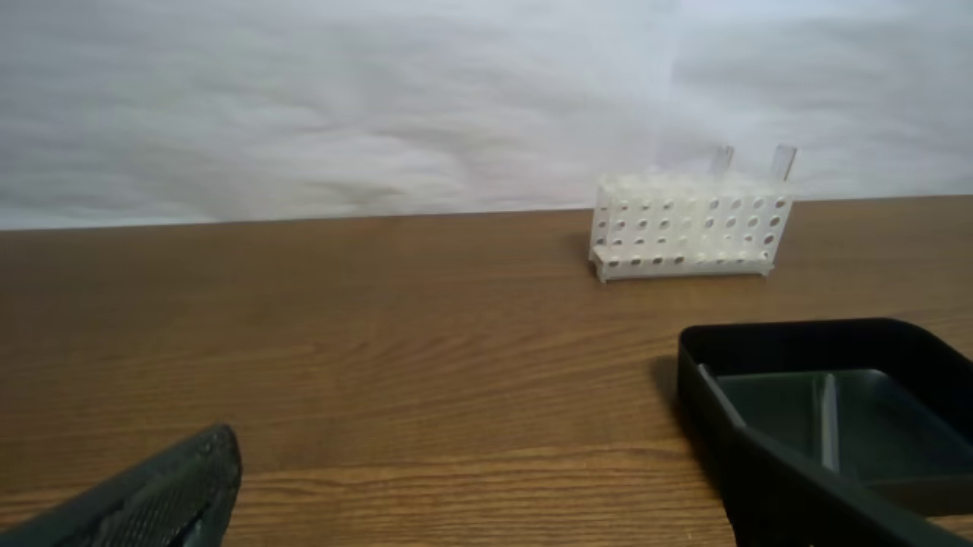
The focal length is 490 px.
How big is the sideways gap from the hand to the tray at (747, 441), and which way? (Unit: cm) Roughly is fine.
right: 5 centimeters
Estimate how far from the lens the tray at (747, 441) is. (Unit: cm) Roughly is fine.
~9 centimeters
